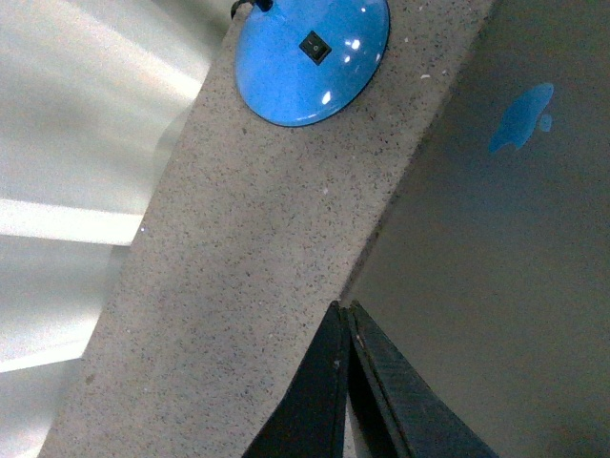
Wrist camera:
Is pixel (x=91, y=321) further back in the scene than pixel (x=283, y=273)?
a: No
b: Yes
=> b
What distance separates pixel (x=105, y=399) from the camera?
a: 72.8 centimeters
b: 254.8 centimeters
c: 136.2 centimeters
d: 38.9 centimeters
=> d
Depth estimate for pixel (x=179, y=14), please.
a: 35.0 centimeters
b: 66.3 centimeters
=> a
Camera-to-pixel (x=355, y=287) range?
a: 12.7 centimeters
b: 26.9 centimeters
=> b
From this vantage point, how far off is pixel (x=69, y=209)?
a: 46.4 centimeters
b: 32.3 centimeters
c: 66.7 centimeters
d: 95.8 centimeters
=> b
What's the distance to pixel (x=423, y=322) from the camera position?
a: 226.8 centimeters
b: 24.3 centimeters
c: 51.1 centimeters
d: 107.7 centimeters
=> b
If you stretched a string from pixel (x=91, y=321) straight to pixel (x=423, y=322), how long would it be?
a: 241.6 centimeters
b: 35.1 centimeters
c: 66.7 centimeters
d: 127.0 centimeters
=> b
